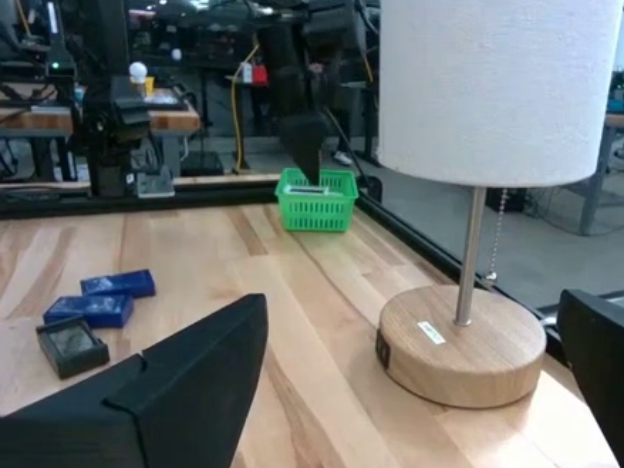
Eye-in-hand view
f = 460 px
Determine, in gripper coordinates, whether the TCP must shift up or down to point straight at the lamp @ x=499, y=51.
up
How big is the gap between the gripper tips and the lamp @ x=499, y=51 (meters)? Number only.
0.194
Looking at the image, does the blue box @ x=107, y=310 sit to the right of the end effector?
no
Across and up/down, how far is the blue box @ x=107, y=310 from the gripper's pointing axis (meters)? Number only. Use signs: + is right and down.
-0.248, 0.141
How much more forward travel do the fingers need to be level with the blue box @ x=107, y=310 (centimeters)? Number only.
25.7
